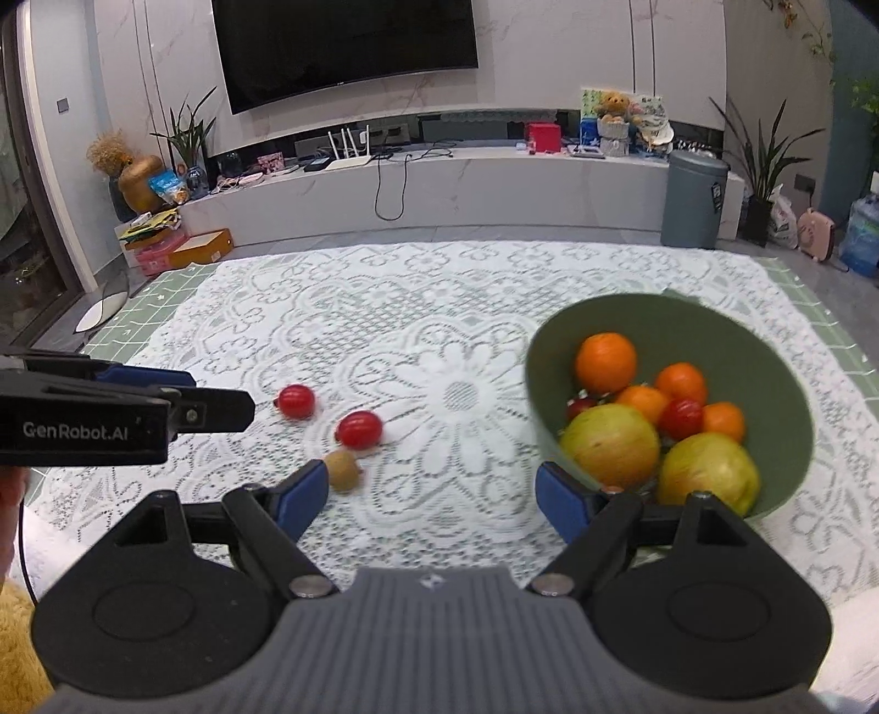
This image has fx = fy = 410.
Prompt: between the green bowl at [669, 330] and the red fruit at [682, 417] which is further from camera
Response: the green bowl

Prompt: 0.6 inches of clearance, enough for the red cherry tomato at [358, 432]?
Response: no

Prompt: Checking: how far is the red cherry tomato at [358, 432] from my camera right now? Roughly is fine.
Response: about 12 inches

